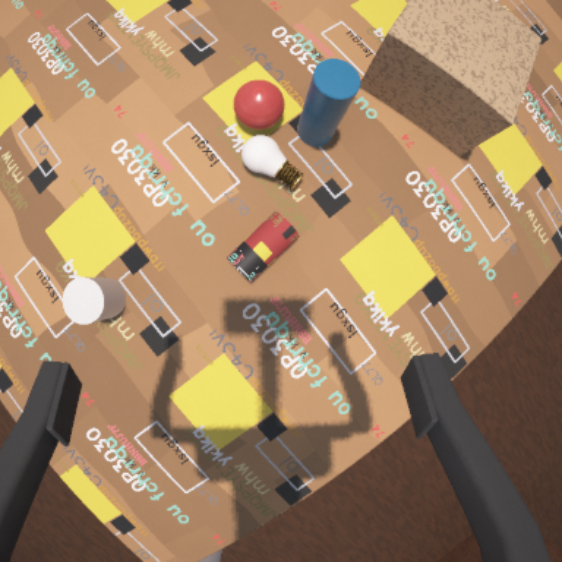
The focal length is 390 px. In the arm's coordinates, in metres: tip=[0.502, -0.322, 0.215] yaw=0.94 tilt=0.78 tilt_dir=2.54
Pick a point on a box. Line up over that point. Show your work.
Box: at (454, 69)
Going straight down, the gripper lands at: (246, 317)
Error right in the picture ~ 0.145 m
Error up in the picture ~ 0.169 m
Picture right, in the arm's axes = (cos(yaw), sin(yaw)) = (cos(0.94), sin(0.94)) = (0.590, 0.808)
Picture up, in the arm's axes = (-sin(yaw), cos(yaw)) = (-0.808, 0.590)
Move = error right * picture right + error up * picture up = 0.145 * (0.590, 0.808) + 0.169 * (-0.808, 0.590) = (-0.051, 0.217) m
New position = tip + move = (0.502, -0.322) + (-0.051, 0.217) = (0.451, -0.105) m
Distance to move = sqrt((-0.051)**2 + 0.217**2) = 0.223 m
Lined up to begin with (within 0.02 m)? 0.223 >= 0.02, so no
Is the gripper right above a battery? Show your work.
Battery: at (264, 246)
Going straight down, the gripper lands at: (246, 317)
Error right in the picture ~ 0.013 m
Error up in the picture ~ 0.052 m
Picture right, in the arm's axes = (cos(yaw), sin(yaw)) = (cos(0.94), sin(0.94)) = (0.590, 0.808)
Picture up, in the arm's axes = (-sin(yaw), cos(yaw)) = (-0.808, 0.590)
Move = error right * picture right + error up * picture up = 0.013 * (0.590, 0.808) + 0.052 * (-0.808, 0.590) = (-0.034, 0.041) m
New position = tip + move = (0.502, -0.322) + (-0.034, 0.041) = (0.468, -0.281) m
Distance to move = sqrt((-0.034)**2 + 0.041**2) = 0.053 m
Lined up (within 0.02 m)? 0.053 >= 0.02, so no
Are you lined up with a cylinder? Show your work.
Cylinder: at (92, 299)
Going straight down, the gripper lands at: (246, 317)
Error right in the picture ~ -0.105 m
Error up in the picture ~ 0.018 m
Picture right, in the arm's axes = (cos(yaw), sin(yaw)) = (cos(0.94), sin(0.94)) = (0.590, 0.808)
Picture up, in the arm's axes = (-sin(yaw), cos(yaw)) = (-0.808, 0.590)
Move = error right * picture right + error up * picture up = -0.105 * (0.590, 0.808) + 0.018 * (-0.808, 0.590) = (-0.076, -0.074) m
New position = tip + move = (0.502, -0.322) + (-0.076, -0.074) = (0.426, -0.396) m
Distance to move = sqrt((-0.076)**2 + (-0.074)**2) = 0.106 m
Lined up (within 0.02 m)? 0.106 >= 0.02, so no
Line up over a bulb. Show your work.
Bulb: at (270, 160)
Going straight down, the gripper lands at: (246, 317)
Error right in the picture ~ 0.019 m
Error up in the picture ~ 0.115 m
Picture right, in the arm's axes = (cos(yaw), sin(yaw)) = (cos(0.94), sin(0.94)) = (0.590, 0.808)
Picture up, in the arm's axes = (-sin(yaw), cos(yaw)) = (-0.808, 0.590)
Move = error right * picture right + error up * picture up = 0.019 * (0.590, 0.808) + 0.115 * (-0.808, 0.590) = (-0.082, 0.083) m
New position = tip + move = (0.502, -0.322) + (-0.082, 0.083) = (0.420, -0.239) m
Distance to move = sqrt((-0.082)**2 + 0.083**2) = 0.117 m
Lined up to begin with (within 0.02 m)? 0.117 >= 0.02, so no
